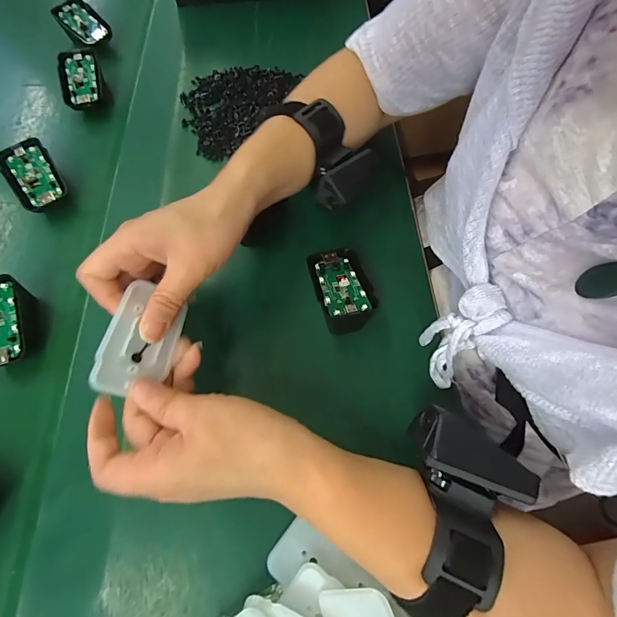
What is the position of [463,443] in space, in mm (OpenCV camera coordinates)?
(85, 73, 225)

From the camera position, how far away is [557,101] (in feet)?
0.599

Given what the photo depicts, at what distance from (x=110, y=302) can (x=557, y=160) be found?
0.258m

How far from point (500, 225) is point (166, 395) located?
223 millimetres

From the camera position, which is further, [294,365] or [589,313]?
[294,365]

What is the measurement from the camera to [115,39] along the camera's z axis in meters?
0.452

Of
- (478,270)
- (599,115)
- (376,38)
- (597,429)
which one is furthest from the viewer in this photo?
(376,38)

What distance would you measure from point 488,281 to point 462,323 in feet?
0.100

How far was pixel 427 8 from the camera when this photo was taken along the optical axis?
0.781ft

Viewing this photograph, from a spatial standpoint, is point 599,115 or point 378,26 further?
point 378,26

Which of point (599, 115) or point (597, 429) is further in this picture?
point (597, 429)

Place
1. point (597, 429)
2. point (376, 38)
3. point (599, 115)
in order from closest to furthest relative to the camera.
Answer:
1. point (599, 115)
2. point (597, 429)
3. point (376, 38)

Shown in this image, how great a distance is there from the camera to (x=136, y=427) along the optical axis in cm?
22.8

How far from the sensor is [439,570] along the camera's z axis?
7.93 inches

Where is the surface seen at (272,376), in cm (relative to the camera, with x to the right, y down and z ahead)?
(-3.1, 5.2, 30.7)

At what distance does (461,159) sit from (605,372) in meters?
0.152

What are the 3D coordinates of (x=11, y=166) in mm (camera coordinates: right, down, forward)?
(-282, -135, 324)

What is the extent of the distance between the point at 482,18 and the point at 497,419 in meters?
0.294

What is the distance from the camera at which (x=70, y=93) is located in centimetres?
37.4

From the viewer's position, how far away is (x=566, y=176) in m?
0.185

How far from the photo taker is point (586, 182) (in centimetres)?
18.1

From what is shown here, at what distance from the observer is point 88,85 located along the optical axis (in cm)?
37.7

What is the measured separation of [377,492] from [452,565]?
0.149ft
